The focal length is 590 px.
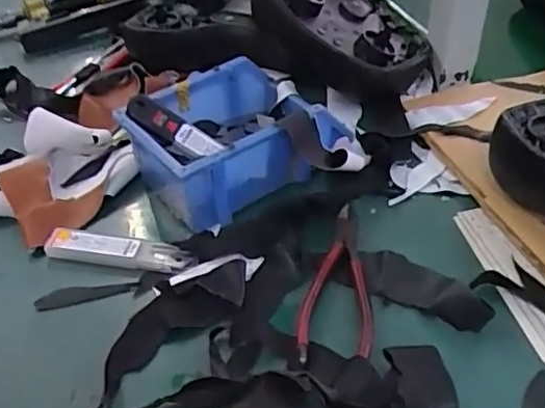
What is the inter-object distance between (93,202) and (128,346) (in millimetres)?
164

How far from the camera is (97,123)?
0.598 m

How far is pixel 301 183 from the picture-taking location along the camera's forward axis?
1.760 ft

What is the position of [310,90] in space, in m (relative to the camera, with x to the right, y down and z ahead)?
(0.040, -0.119, 0.616)

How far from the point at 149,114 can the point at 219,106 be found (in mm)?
85

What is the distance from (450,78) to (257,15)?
0.695 ft

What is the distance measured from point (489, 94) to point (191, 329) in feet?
1.270

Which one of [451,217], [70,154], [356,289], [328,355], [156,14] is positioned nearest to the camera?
[328,355]

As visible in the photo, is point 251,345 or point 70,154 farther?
point 70,154

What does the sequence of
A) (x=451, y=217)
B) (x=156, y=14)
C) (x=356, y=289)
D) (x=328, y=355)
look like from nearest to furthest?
1. (x=328, y=355)
2. (x=356, y=289)
3. (x=451, y=217)
4. (x=156, y=14)

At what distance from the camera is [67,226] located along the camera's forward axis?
502 millimetres

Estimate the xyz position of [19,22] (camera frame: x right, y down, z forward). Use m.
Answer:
(-0.341, -0.245, 0.792)

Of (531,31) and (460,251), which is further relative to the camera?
(531,31)

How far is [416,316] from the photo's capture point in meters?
0.429

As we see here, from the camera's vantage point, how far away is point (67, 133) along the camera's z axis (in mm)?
575

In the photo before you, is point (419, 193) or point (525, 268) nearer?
point (525, 268)

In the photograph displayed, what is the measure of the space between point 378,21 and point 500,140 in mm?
226

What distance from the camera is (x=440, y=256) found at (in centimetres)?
47.7

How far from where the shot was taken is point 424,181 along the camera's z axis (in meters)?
0.527

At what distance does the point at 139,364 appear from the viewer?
0.413 m

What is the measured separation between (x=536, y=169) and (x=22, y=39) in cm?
64.3

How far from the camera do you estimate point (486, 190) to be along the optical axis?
508 millimetres

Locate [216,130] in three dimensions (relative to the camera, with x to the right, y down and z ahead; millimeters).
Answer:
(-53, -70, 560)
